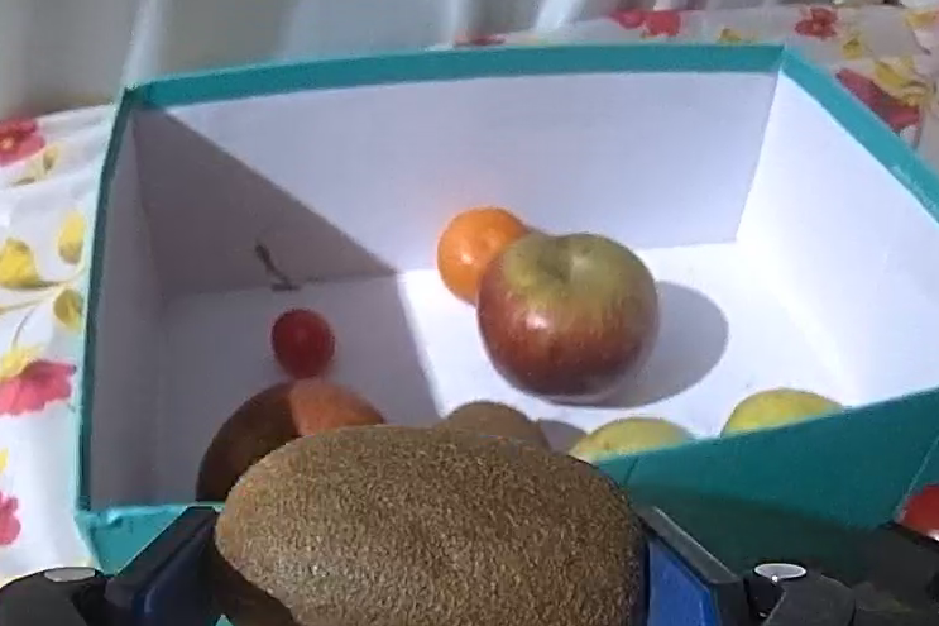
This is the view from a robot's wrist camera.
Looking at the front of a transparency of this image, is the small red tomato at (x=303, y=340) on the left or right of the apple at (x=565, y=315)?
left
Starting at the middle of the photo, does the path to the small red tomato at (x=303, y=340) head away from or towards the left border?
towards
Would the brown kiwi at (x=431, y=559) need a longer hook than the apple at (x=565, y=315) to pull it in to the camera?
no
